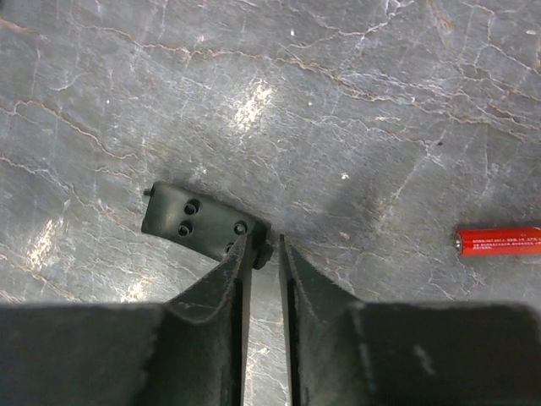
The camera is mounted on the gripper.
which farther point (497, 248) or point (145, 300): Point (145, 300).
Distance (point (31, 170), point (31, 66)): 0.053 m.
point (31, 170) range from camera: 0.174 m.
